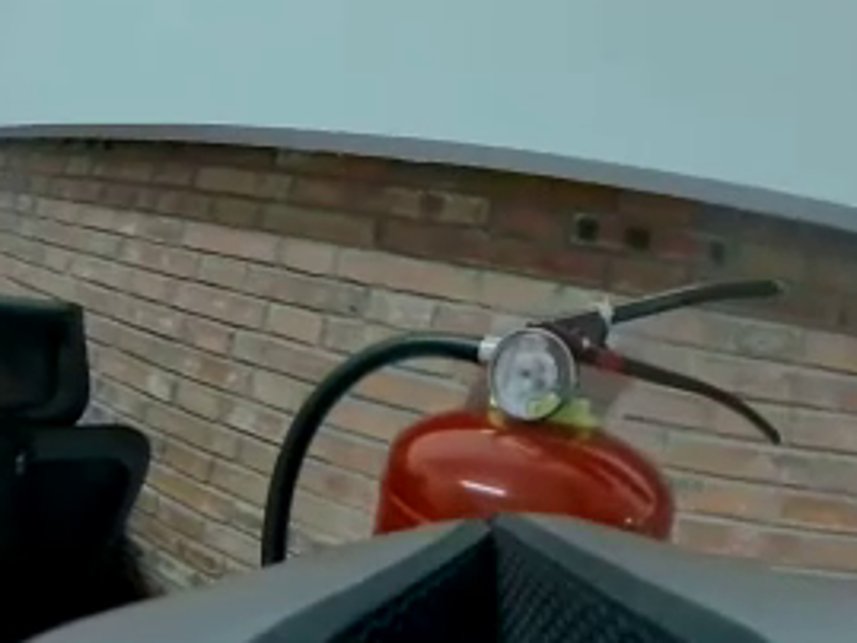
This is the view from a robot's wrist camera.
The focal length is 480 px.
Camera distance of the black hose at <409, 348> (inches)? Number only. -> 9.3
Guess how far the pressure gauge is from the lens. [inches] Number only. -> 7.5
Estimate the pressure gauge's real width, not how big it looks in the image. [inches] Number only. -> 1.4
